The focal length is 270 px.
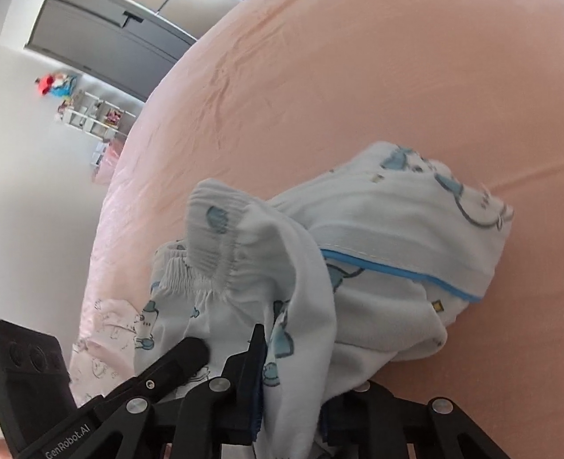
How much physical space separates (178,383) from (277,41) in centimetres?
44.6

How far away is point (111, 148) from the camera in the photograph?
172.4 centimetres

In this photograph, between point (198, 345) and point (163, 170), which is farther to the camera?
point (163, 170)

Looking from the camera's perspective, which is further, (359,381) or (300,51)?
(300,51)

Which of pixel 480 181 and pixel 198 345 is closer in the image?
pixel 480 181

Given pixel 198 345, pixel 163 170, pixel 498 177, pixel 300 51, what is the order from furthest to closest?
pixel 163 170
pixel 300 51
pixel 198 345
pixel 498 177

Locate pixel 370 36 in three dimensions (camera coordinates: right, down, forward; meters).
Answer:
(0.085, -0.197, 0.215)

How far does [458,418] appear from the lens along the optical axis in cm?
5.1

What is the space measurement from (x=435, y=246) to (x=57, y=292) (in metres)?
2.016

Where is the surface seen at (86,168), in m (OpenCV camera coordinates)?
(-1.550, -0.533, 1.733)

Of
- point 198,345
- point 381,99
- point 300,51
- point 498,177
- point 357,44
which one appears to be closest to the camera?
point 498,177

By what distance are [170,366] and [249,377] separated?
0.104 meters

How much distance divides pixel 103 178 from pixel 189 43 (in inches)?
51.89

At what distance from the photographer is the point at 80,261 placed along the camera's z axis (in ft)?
5.000

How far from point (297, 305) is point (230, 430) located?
0.140 feet

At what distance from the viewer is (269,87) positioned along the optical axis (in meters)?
0.298

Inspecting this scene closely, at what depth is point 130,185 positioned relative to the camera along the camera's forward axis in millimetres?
616

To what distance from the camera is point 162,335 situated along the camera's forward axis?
0.169m

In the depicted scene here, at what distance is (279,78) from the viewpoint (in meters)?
0.292

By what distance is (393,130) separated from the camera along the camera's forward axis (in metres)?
0.164

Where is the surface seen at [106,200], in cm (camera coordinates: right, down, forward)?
(-63.3, -12.1, 84.0)

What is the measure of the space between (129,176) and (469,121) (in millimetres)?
762

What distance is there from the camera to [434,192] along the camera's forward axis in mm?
88
